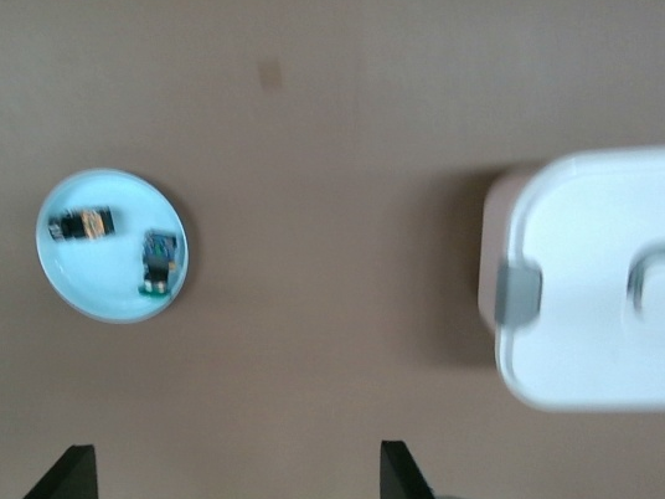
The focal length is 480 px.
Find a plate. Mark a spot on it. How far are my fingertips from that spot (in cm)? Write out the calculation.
Where the fingertips would meet: pixel (241, 451), depth ≈ 16.4 cm
Plate: pixel (96, 273), depth ≈ 60.5 cm
Ahead = object depth − fingertip depth = 60.5 − 16.4 = 44.1 cm
Right of the fingertips ≈ -21.1 cm
Down from the fingertips ≈ -5.7 cm
Total distance = √(ahead² + right² + down²) = √(44.1² + (-21.1)² + (-5.7)²) = 49.2 cm
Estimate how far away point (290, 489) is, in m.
0.684
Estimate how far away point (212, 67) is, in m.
0.531
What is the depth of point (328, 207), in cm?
56.8
